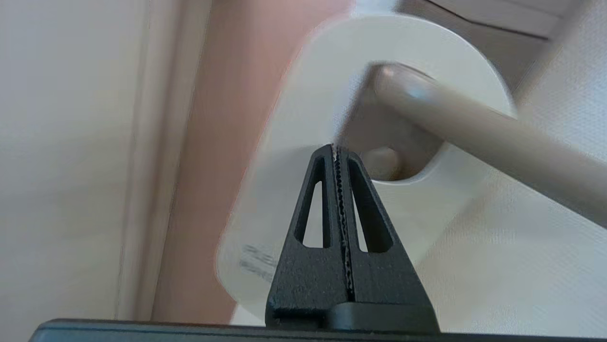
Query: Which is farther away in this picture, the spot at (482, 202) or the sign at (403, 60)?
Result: spot at (482, 202)
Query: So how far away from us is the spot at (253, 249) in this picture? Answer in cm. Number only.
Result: 14
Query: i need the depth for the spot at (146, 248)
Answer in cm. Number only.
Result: 62
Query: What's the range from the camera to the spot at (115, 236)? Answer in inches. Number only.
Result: 21
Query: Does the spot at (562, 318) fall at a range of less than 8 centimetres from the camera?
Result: no
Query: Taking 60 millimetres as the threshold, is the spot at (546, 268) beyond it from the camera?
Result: yes
